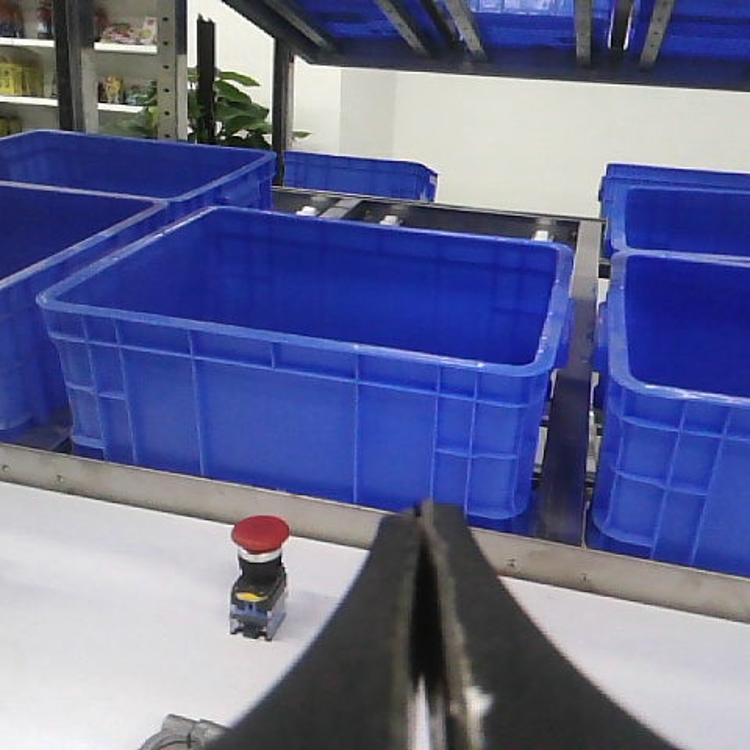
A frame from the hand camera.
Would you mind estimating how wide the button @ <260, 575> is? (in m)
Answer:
0.033 m.
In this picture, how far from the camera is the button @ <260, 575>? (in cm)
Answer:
51.7 cm.
